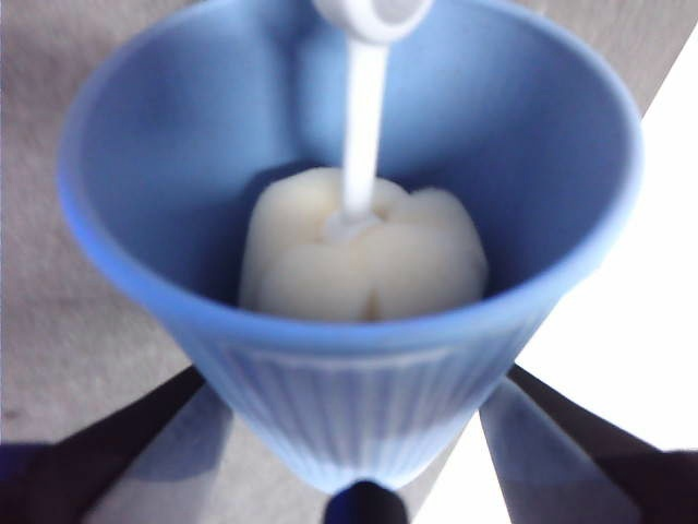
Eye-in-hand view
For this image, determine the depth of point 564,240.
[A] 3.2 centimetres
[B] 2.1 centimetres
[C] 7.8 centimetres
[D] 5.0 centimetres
[C]
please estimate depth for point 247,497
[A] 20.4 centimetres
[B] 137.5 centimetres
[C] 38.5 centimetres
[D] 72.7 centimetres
[C]
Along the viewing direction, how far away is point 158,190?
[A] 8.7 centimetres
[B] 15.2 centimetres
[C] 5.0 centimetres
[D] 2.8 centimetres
[A]
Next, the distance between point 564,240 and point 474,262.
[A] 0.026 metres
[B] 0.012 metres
[A]
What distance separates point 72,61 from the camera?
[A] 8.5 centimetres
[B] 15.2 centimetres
[B]
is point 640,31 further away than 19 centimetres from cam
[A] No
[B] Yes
[B]
